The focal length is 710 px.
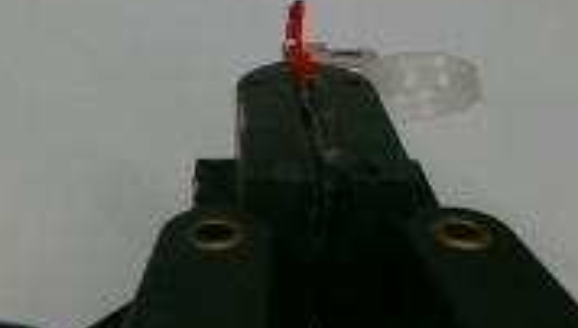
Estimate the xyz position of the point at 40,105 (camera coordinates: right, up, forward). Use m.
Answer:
(-0.063, 0.015, 0.176)

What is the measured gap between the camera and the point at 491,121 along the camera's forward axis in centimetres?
18.1

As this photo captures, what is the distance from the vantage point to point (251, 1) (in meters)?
0.200

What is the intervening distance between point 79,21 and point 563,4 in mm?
139

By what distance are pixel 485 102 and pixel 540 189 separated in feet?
0.089

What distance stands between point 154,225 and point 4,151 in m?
0.043

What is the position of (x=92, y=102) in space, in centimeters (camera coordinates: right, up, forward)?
(-5.0, 1.6, 17.7)

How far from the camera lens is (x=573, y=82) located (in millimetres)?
189

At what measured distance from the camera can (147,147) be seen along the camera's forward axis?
17.1 centimetres

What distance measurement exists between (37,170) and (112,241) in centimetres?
2.7

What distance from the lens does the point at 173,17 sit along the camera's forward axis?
19.5cm

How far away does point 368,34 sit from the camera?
196 millimetres

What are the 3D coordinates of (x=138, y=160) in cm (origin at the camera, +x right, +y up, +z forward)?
(-3.6, 0.1, 16.8)

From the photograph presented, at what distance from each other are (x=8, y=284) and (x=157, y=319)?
0.105 m

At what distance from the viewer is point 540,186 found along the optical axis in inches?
6.74

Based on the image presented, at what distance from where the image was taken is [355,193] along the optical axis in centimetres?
7.4

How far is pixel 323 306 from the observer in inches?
3.19
